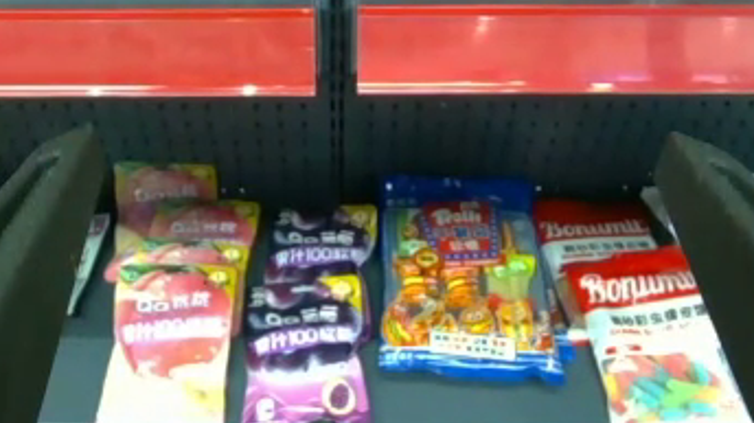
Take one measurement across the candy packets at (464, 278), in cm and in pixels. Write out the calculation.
Actual span ≈ 15.4 cm
Opposite edges: (387, 276), (547, 281)
Apparent span = sqrt((547 - 387)^2 + (281 - 276)^2) = 160 px
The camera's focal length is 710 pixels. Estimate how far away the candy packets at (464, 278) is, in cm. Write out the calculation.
Depth = focal length * actual span / apparent span = 710 * 15.4 / 160 = 68.3 cm
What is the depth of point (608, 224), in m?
0.754
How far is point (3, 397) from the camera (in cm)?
8.7
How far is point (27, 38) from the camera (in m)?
0.326
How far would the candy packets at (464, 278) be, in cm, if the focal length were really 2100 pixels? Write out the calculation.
Depth = focal length * actual span / apparent span = 2100 * 15.4 / 160 = 202.1 cm
